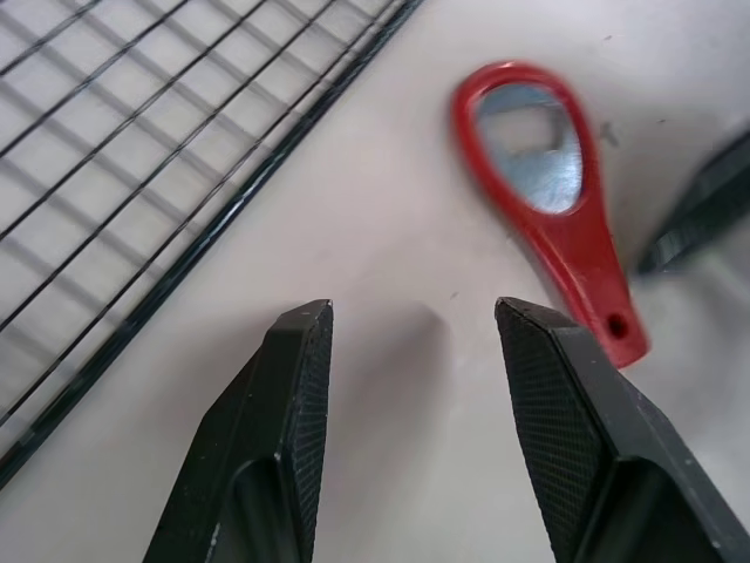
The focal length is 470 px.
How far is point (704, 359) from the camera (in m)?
0.126
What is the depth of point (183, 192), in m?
0.104
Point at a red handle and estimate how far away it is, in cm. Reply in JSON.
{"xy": [571, 241], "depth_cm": 12.4}
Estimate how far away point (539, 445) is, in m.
0.083
